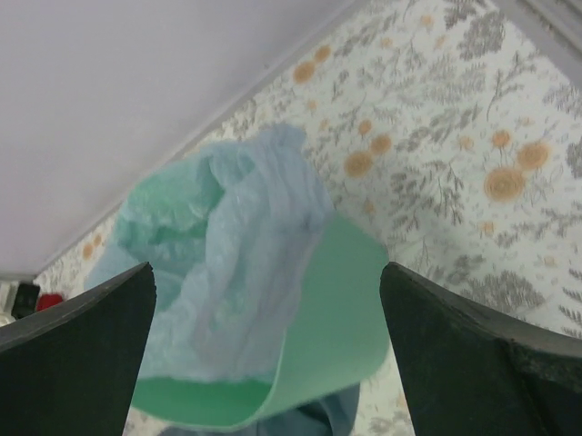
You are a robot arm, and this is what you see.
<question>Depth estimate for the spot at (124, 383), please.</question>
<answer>114 millimetres.</answer>
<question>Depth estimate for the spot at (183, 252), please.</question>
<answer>380 millimetres.</answer>
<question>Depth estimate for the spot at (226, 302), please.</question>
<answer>226 millimetres.</answer>
